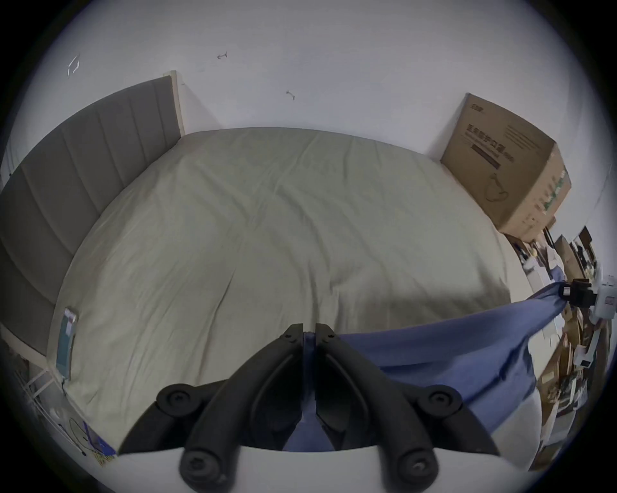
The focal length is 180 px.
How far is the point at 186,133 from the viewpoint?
0.74m

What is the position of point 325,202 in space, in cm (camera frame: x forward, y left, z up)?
(40.2, -3.8, 10.1)

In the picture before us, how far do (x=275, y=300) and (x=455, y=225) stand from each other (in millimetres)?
539

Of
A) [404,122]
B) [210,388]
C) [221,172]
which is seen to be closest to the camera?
[210,388]

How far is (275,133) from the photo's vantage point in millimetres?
696

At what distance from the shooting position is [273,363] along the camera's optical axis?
2.62 inches

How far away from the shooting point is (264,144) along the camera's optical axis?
59.7cm

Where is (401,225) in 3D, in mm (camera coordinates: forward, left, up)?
(389, -214, 50)

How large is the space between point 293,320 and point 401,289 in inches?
7.44

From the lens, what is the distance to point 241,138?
0.64m

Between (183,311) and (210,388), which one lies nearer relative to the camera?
(210,388)

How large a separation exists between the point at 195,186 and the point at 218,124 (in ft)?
2.03

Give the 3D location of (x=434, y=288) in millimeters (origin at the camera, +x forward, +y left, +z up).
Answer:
(291, -241, -79)

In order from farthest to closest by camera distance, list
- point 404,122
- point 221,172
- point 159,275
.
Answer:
point 404,122 → point 221,172 → point 159,275

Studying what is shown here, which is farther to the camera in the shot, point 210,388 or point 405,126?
point 405,126

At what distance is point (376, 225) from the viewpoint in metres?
0.38

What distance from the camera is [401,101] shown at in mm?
643

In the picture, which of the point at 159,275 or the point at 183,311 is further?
the point at 159,275

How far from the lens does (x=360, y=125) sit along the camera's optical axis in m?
0.77

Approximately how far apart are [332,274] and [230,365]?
20.2 cm

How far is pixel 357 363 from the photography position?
64 millimetres

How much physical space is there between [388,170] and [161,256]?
2.305ft

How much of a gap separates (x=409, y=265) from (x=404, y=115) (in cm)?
86.5
